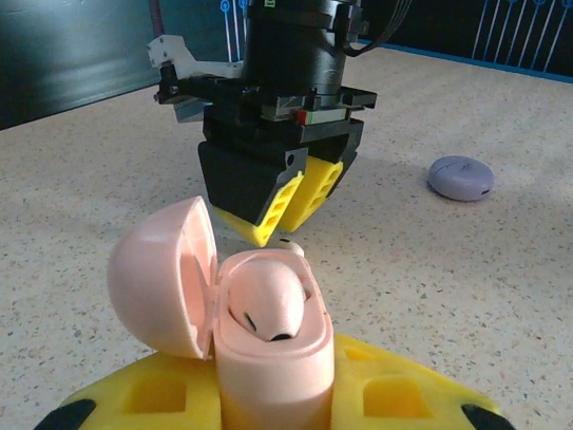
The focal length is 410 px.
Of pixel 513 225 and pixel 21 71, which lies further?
pixel 21 71

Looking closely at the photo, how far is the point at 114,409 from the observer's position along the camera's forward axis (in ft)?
0.193

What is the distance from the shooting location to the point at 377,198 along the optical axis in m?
0.337

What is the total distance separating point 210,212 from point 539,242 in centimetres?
23.9

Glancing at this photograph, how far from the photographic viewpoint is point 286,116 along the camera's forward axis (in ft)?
0.653

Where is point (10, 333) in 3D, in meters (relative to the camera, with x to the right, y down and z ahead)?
(-0.158, 0.068, 0.228)

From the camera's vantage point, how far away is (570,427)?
0.615 feet

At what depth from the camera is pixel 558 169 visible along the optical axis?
14.64 inches

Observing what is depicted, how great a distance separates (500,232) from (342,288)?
5.18 inches

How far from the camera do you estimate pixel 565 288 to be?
25.5 centimetres

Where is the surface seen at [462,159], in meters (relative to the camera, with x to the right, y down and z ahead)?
(0.147, -0.047, 0.347)

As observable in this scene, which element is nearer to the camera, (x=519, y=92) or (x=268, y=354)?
(x=268, y=354)

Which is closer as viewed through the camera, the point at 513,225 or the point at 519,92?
the point at 513,225

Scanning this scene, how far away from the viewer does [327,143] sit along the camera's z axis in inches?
9.95

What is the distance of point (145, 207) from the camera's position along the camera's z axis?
1.078 ft

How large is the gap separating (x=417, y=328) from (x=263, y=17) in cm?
18.4

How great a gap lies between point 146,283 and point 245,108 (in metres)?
0.154

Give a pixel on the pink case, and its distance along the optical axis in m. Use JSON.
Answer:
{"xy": [273, 360], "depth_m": 0.060}
